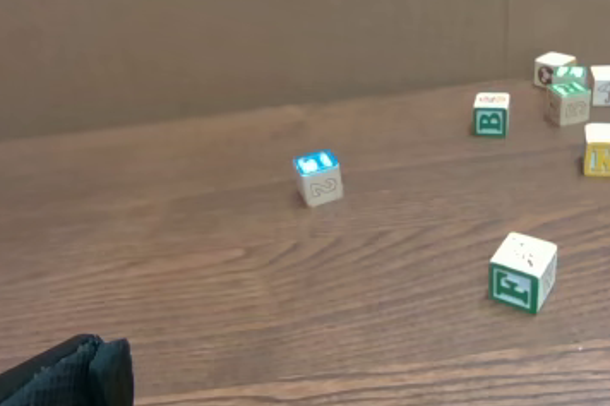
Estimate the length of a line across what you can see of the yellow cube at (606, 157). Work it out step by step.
True size ≈ 4.0 cm
Endpoints: (606, 124), (606, 175)
Apparent size = 175 - 124 = 51 px
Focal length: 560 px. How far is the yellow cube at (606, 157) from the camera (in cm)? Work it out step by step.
Distance = focal length × true size / apparent size = 560 × 4.0 / 51 = 43.9 cm
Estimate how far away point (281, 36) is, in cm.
60.6
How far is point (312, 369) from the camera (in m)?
0.305
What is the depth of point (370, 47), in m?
0.611
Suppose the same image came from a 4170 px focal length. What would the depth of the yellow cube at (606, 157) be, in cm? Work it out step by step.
Distance = focal length × true size / apparent size = 4170 × 4.0 / 51 = 327.1 cm
